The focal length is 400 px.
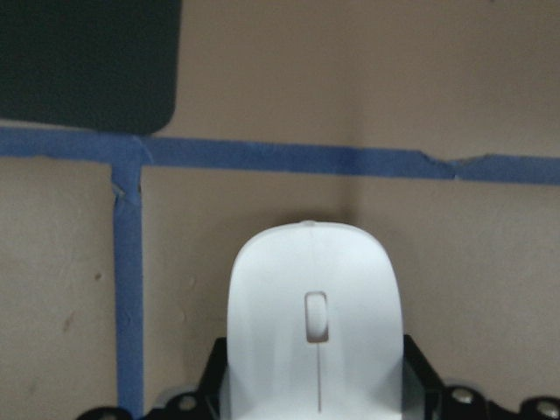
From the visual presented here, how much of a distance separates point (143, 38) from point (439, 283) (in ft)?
0.45

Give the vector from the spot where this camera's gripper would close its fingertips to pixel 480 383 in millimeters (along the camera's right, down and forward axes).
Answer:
(68, 11, 3)

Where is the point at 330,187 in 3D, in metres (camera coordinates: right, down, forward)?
(0.016, -0.007, 0.145)

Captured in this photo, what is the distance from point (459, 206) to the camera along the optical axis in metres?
0.15

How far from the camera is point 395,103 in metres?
0.14

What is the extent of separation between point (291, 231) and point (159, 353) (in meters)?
0.07

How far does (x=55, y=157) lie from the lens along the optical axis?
5.43 inches

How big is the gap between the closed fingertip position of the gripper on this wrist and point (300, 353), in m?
0.03

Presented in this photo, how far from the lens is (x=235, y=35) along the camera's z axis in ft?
0.44

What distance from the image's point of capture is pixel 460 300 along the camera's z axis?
0.15 meters

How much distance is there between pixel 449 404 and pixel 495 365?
0.226 ft

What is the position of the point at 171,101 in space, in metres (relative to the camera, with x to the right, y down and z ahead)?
(-0.038, -0.036, 0.136)

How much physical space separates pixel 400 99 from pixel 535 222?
0.230 feet

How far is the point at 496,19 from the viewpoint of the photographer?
136 mm

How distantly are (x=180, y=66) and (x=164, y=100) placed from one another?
12mm

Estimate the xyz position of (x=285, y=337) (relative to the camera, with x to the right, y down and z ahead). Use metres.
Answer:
(0.000, 0.042, 0.130)

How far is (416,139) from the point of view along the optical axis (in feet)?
0.47

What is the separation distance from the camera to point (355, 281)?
0.433 feet

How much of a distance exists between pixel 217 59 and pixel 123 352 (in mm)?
113

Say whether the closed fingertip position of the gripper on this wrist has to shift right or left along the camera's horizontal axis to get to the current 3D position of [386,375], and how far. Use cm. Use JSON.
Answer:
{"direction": "right", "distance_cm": 2.2}

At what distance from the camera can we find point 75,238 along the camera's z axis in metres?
0.14
